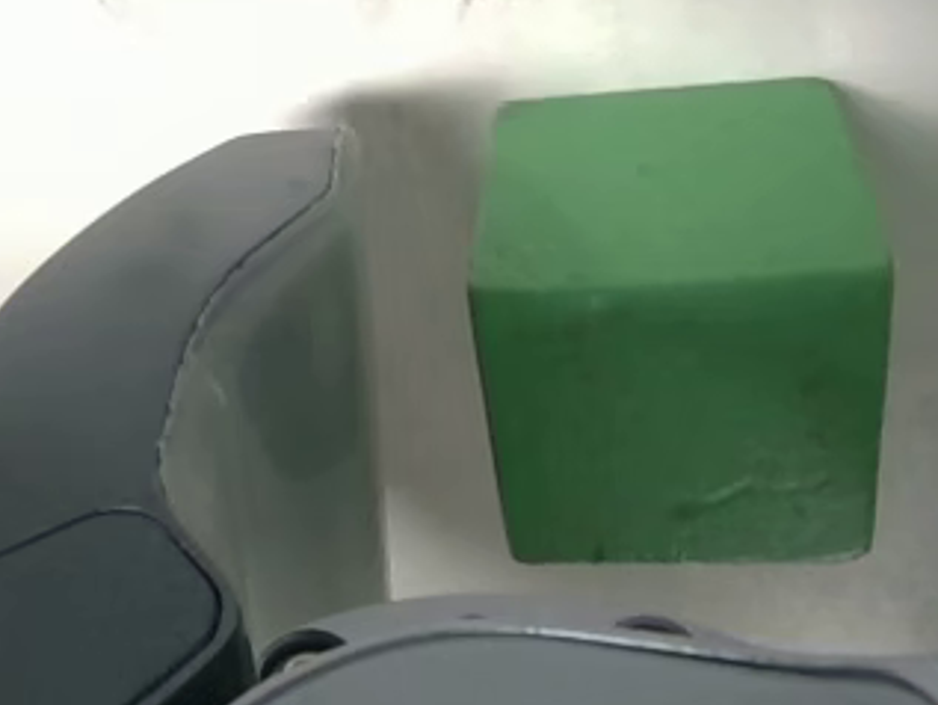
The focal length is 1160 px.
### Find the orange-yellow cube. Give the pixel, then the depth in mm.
not in view

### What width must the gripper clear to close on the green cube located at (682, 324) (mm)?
39

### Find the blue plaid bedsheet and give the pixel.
not in the image

